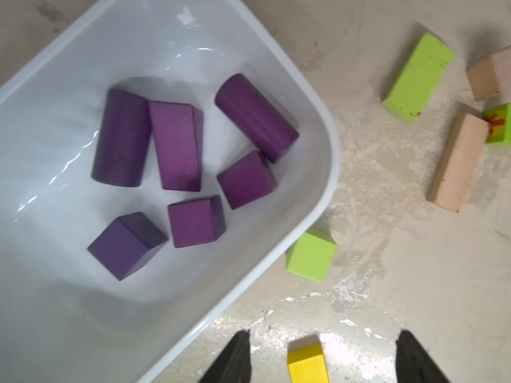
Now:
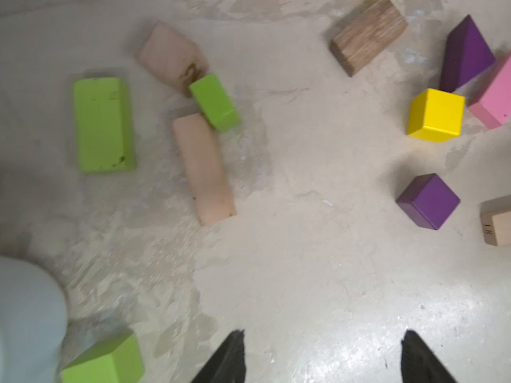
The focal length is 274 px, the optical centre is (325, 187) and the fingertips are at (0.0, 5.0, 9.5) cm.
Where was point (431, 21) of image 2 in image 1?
out of view
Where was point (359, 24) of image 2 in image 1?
out of view
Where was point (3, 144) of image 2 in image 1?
[338, 33]
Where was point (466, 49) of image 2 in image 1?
out of view
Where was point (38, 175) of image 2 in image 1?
[345, 74]
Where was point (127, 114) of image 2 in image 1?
[435, 82]
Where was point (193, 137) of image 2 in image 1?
[473, 137]
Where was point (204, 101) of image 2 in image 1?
[510, 123]
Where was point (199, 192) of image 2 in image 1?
[449, 179]
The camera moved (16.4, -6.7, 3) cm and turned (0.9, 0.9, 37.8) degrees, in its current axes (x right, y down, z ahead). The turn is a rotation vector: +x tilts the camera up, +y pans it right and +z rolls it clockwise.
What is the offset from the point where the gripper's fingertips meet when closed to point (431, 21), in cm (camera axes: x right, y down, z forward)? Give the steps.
In image 1: out of view, so can't triangulate
Depth ≈ 23.9 cm
Right of the camera ≈ 9.3 cm
Down from the camera ≈ -13.6 cm
Offset = (right, down, depth) - fingertips = (9.3, -13.6, 23.9) - (0.0, 5.0, 9.5) = (9.3, -18.6, 14.4) cm
Is that point where the fingertips would close? no
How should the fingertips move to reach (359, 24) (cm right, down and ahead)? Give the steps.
In image 1: out of view, so can't triangulate
Depth ≈ 21.5 cm
Right of the camera ≈ 2.7 cm
Down from the camera ≈ -12.1 cm
Offset = (right, down, depth) - fingertips = (2.7, -12.1, 21.5) - (0.0, 5.0, 9.5) = (2.7, -17.1, 12.0) cm
Is that point where the fingertips would close? no
